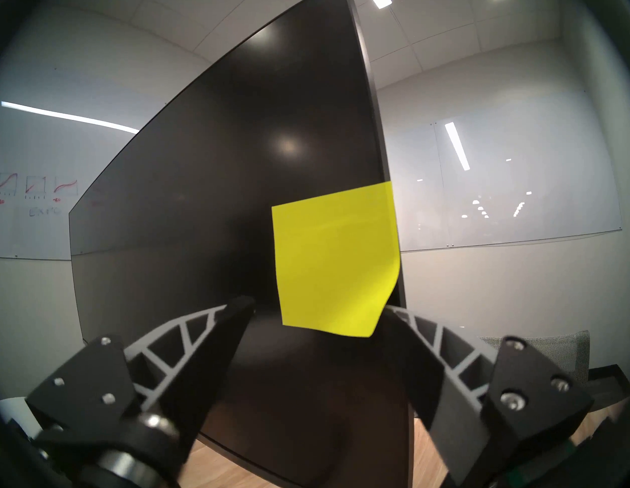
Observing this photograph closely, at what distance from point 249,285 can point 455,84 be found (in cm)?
289.4

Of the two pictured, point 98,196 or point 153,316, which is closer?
point 153,316

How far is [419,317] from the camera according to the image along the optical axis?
0.316ft

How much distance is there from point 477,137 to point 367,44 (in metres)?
1.306

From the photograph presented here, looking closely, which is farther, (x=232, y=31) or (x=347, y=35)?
(x=232, y=31)

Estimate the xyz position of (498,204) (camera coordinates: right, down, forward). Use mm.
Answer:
(1565, -334, 1925)

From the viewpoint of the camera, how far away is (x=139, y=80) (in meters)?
1.506

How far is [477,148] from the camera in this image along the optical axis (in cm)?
202.7

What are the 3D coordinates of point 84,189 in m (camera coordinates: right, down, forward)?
(-1.400, -0.325, 1.235)

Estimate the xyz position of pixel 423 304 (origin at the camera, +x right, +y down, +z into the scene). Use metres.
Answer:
(1.037, 0.576, 2.295)

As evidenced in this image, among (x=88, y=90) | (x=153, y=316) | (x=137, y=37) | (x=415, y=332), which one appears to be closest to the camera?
(x=415, y=332)

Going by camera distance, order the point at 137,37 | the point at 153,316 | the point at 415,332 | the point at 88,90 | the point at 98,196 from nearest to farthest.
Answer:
the point at 415,332 < the point at 153,316 < the point at 98,196 < the point at 88,90 < the point at 137,37

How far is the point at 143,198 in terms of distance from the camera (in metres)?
0.250

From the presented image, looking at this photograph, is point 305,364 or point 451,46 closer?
point 305,364

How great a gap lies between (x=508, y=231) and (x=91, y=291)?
2.538 metres

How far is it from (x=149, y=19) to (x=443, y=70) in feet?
8.897

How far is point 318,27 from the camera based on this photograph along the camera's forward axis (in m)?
0.127

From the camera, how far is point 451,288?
2150 millimetres

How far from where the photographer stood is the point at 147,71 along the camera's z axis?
61.20 inches

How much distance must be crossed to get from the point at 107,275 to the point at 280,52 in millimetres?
401

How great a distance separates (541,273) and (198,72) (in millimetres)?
3383

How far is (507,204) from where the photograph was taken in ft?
6.184

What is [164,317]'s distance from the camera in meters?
0.236
